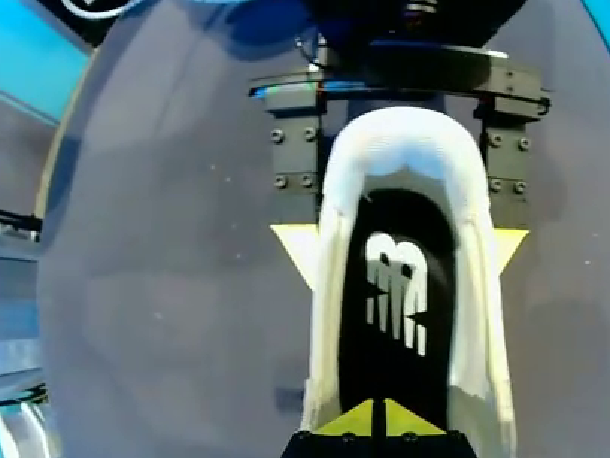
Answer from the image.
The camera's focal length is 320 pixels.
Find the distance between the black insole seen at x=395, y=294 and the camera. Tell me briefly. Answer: The distance from the camera to the black insole seen at x=395, y=294 is 142 millimetres.
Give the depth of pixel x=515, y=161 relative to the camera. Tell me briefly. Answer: Pixel x=515, y=161 lies at roughly 112 millimetres from the camera.
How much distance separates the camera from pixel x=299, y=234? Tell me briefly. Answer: Pixel x=299, y=234 lies at roughly 136 millimetres from the camera.
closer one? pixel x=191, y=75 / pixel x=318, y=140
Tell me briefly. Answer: Comparing pixel x=191, y=75 with pixel x=318, y=140, the nearer to the camera is pixel x=318, y=140.
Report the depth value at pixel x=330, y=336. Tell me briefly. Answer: Pixel x=330, y=336 sits 106 millimetres from the camera.
